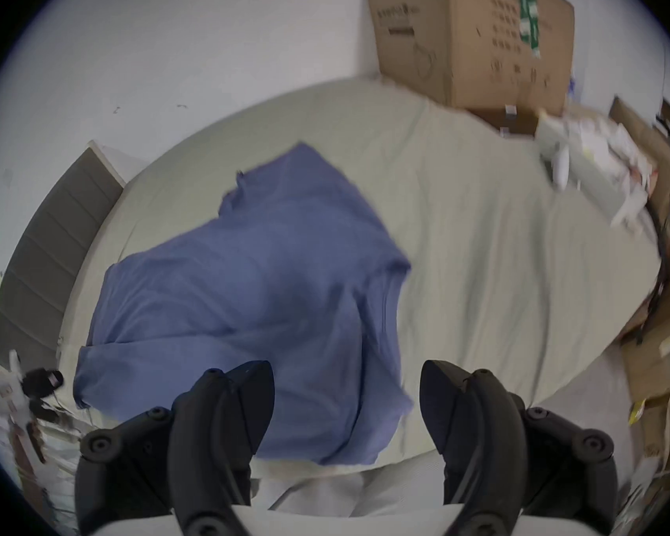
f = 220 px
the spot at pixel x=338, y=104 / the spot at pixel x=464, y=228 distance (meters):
0.546
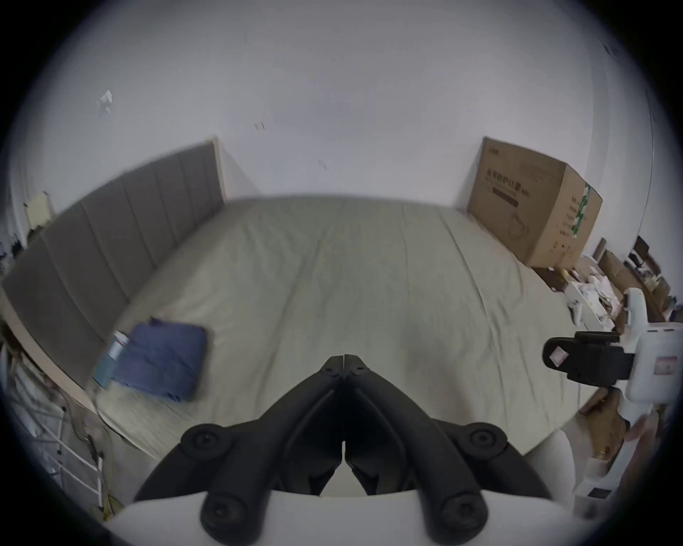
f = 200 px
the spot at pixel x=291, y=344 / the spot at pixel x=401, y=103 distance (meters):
1.111
